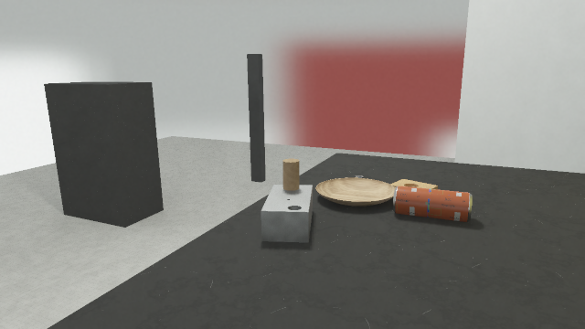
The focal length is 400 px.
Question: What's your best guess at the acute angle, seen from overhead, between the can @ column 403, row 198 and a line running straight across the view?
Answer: Roughly 22°

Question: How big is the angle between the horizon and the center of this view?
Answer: Roughly 14°

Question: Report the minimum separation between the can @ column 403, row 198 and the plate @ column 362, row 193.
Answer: Roughly 1.0 cm

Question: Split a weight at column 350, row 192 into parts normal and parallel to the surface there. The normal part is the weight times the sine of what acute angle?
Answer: Roughly 87°

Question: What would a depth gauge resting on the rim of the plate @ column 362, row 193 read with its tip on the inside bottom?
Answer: Roughly 2.0 cm

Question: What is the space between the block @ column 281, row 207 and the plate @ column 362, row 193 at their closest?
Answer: Roughly 3.4 cm

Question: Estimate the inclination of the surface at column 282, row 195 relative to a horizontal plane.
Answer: Roughly 0°

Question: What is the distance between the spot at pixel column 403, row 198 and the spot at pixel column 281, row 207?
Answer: Roughly 23.7 cm

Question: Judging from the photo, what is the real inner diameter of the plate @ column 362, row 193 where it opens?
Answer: Roughly 16.8 cm

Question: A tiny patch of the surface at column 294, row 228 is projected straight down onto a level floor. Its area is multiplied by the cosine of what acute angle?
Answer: Roughly 90°

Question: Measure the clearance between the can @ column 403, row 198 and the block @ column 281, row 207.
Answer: Roughly 15.1 cm

